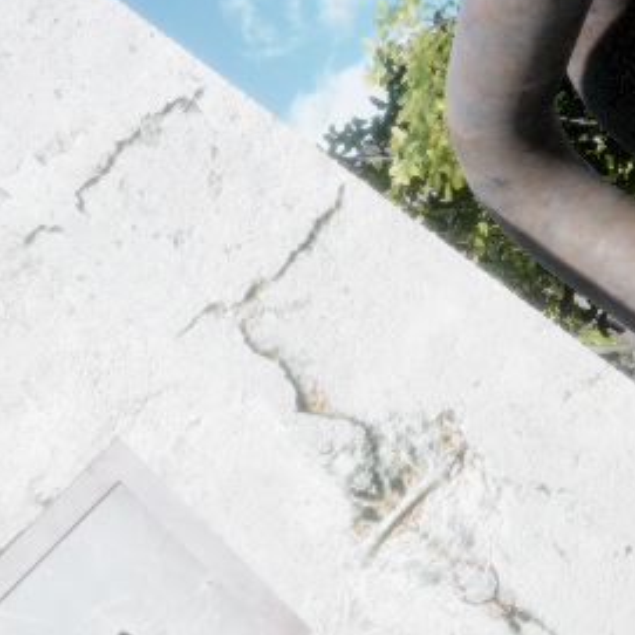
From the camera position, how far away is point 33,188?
421 cm

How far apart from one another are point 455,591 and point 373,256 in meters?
1.69

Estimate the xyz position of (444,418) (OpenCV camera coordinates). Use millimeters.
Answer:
(582, 493, 3594)

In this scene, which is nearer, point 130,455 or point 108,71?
point 130,455

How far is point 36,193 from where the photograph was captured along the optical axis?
4.19 m

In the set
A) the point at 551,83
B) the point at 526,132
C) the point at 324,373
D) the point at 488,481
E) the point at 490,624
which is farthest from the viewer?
the point at 526,132

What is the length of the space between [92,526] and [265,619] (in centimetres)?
665

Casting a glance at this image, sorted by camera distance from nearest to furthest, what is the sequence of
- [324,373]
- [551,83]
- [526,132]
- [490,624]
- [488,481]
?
[490,624] < [488,481] < [324,373] < [551,83] < [526,132]

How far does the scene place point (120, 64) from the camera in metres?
4.52

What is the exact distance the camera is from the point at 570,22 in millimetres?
3672

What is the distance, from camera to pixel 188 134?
4.30 metres

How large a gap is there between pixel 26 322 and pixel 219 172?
132 cm

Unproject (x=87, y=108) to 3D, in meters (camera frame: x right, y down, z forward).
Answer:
(-1.35, -1.19, 4.41)

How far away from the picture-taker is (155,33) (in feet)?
15.1

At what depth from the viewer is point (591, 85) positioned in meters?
4.92

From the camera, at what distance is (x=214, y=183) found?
4167 millimetres

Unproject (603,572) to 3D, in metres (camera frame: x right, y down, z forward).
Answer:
(1.23, 1.12, 3.29)

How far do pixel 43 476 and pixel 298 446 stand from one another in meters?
1.28

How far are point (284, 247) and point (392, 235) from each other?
56 cm

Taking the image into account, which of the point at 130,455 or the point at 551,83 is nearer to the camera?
the point at 130,455

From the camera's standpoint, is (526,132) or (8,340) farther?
(526,132)

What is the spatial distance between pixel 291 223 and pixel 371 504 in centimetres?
154

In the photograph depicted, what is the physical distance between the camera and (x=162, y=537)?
39.5 ft
